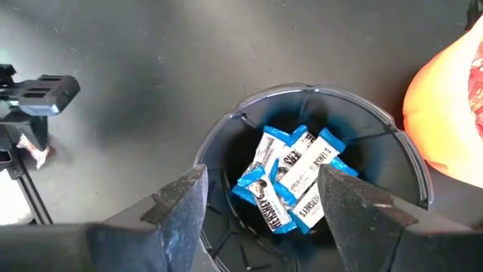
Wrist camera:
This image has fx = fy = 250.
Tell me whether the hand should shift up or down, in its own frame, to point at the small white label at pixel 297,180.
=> down
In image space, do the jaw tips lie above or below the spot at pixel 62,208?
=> above
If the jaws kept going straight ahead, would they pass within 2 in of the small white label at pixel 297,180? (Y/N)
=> N
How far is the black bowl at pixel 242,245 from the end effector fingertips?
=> 5.9 in
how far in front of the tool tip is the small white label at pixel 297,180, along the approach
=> 5.9 in
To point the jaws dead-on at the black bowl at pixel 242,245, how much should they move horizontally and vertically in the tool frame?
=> left: 0.3 in, down: 4.9 in
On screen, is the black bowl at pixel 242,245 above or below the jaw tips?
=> below
